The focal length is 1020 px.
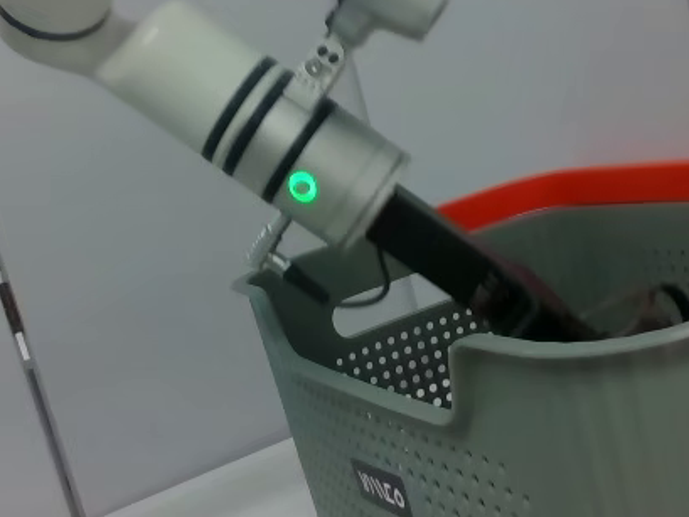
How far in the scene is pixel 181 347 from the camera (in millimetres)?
877

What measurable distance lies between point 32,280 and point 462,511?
50.8cm

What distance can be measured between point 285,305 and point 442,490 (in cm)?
23.2

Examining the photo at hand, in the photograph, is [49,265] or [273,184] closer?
[273,184]

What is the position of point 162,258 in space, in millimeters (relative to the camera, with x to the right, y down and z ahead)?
(-156, 0, 867)

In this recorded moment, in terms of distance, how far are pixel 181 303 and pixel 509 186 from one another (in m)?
0.317

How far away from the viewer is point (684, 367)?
12.93 inches

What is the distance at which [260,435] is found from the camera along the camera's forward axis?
90.8 cm

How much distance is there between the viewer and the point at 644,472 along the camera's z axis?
0.339 metres

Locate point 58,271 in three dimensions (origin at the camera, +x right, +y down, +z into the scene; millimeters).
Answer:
(-236, 11, 831)

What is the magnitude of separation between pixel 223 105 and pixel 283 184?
0.161 ft

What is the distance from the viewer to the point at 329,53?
0.514 meters

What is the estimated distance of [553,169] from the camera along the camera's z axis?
75.1 centimetres

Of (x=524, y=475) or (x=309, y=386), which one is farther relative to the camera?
(x=309, y=386)

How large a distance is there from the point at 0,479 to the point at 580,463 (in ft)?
1.971

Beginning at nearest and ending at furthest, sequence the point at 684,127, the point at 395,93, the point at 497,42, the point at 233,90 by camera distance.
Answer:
the point at 233,90
the point at 684,127
the point at 497,42
the point at 395,93

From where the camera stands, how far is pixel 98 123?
83.9cm

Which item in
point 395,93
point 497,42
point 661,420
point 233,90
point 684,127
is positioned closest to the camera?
point 661,420

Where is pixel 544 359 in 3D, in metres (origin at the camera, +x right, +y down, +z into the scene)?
(0.064, 0.032, 0.336)

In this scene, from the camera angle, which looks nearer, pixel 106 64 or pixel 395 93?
pixel 106 64

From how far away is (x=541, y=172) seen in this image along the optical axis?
2.502 feet

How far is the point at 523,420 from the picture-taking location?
1.184ft

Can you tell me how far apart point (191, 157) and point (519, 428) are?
56.4 cm
